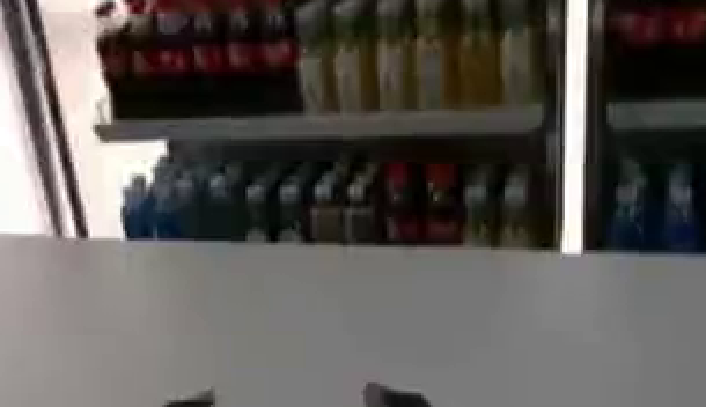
For this photo, is pixel column 410, row 232 or pixel column 440, row 385 closer to the camera?
A. pixel column 440, row 385 B. pixel column 410, row 232
A
Need depth of pixel column 68, row 280 from the camera.
A. 144.0 cm B. 66.0 cm
B
Camera-to-pixel column 179, row 364 range?
A. 50.8 cm B. 109.1 cm
A
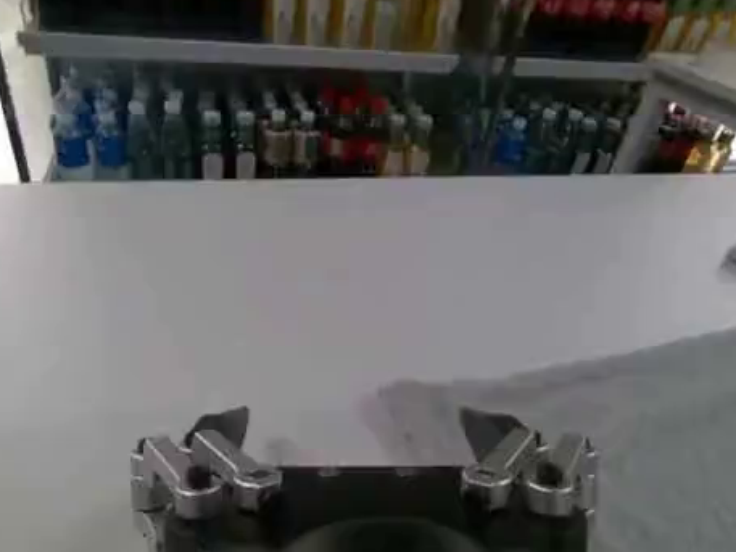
For this photo, is pixel column 216, row 111 or pixel column 683, row 438 closer to the camera?
A. pixel column 216, row 111 B. pixel column 683, row 438
B
Need depth of pixel column 672, row 469 from the camera.
A. 119.7 cm B. 56.2 cm C. 12.4 cm D. 26.4 cm
D
Camera-to-pixel column 272, row 55 range?
A. 50.5 cm B. 73.5 cm C. 107.1 cm D. 155.9 cm
C
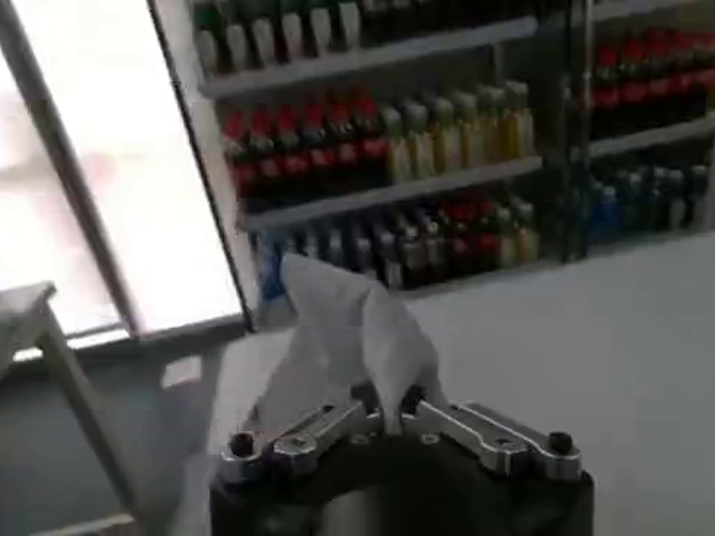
For this photo, is pixel column 302, row 195 or pixel column 85, row 308 closer to the camera?
A. pixel column 85, row 308 B. pixel column 302, row 195
B
Need depth of pixel column 40, row 204 from the camera.
A. 306.3 cm B. 508.0 cm C. 184.7 cm D. 842.6 cm
C
Camera-to-pixel column 296, row 187 range?
A. 66.7 cm B. 133.9 cm C. 268.7 cm
B
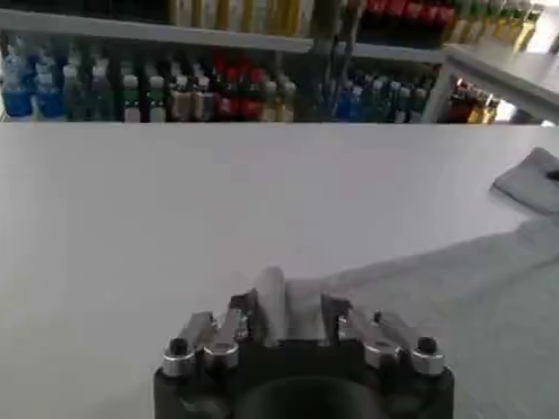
For this photo, is pixel column 499, row 48 or pixel column 222, row 252 closer to the camera?
A. pixel column 499, row 48 B. pixel column 222, row 252
B
Need depth of pixel column 543, row 89 from the camera.
A. 93.0 cm B. 44.9 cm
A
Camera-to-pixel column 14, row 204 range?
A. 42.8 cm B. 26.3 cm
B
